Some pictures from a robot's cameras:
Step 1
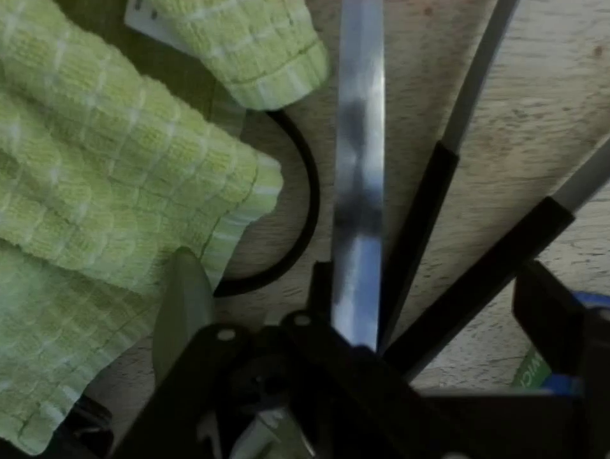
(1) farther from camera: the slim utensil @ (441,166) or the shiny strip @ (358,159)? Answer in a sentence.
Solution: The farther one is the slim utensil.
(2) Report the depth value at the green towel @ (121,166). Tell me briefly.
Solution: Around 14.6 cm.
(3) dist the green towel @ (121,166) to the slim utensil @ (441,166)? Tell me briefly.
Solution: Somewhere around 11.0 cm.
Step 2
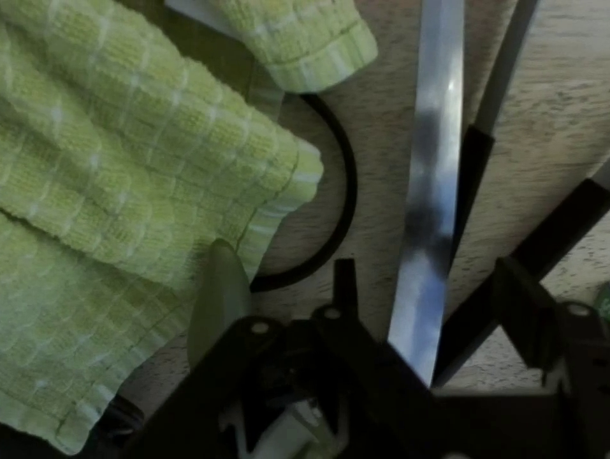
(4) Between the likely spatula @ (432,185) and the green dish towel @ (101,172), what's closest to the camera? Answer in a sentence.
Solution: That's the green dish towel.
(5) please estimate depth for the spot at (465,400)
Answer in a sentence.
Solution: Its depth is about 9.1 cm.
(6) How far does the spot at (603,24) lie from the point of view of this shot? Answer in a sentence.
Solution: The camera is 15.3 cm from the spot at (603,24).
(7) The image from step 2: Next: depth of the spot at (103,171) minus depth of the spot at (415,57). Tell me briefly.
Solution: Roughly -2.6 cm.
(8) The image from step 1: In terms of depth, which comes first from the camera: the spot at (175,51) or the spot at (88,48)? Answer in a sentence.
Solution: The spot at (88,48) is closer to the camera.
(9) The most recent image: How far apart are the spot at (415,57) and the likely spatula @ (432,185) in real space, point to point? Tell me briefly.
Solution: About 4.4 cm, straight-line.
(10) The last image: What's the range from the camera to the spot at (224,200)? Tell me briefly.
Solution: Roughly 16.0 cm from the viewpoint.
